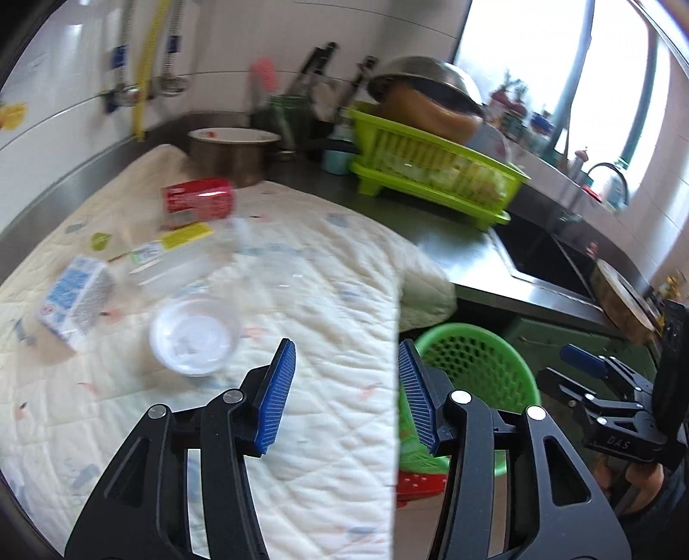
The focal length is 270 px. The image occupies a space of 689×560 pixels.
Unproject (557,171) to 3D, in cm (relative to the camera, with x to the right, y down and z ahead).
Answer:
(79.3, -40.4, 70.3)

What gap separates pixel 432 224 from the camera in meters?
0.54

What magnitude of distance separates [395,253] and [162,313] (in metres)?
0.33

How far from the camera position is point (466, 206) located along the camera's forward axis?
1.738ft

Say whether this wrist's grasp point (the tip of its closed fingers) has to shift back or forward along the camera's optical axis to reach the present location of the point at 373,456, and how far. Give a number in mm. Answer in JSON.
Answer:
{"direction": "forward", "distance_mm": 63}

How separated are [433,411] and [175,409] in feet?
0.72

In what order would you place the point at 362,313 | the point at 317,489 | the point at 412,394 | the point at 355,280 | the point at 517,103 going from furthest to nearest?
the point at 517,103 → the point at 355,280 → the point at 362,313 → the point at 317,489 → the point at 412,394

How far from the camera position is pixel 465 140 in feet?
1.53

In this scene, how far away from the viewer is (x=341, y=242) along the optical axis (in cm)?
38.6

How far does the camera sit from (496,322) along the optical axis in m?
0.49

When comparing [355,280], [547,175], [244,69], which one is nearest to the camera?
[355,280]

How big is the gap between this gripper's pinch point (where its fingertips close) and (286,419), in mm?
123

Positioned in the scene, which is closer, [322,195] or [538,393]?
[538,393]

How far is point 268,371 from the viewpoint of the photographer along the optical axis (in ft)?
0.30

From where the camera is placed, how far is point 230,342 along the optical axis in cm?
24.0

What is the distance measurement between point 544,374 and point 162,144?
2.342 feet

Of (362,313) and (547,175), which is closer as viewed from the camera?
(362,313)

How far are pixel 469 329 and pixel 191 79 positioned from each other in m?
0.82

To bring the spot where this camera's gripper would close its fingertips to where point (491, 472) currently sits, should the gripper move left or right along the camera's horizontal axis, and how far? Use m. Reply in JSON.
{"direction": "right", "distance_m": 0.035}

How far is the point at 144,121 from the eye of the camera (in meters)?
0.35

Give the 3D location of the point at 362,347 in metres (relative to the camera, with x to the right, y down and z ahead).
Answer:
(0.016, 0.072, 0.272)

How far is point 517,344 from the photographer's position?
0.52 metres

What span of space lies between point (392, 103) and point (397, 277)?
36.5 centimetres

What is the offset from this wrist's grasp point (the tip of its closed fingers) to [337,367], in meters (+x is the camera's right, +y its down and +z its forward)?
(-0.009, 0.052, 0.120)

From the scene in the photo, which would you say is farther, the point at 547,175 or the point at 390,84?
the point at 547,175

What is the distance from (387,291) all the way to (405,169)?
0.30 meters

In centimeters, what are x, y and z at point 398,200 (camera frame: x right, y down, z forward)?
(11.7, -17.8, 58.3)
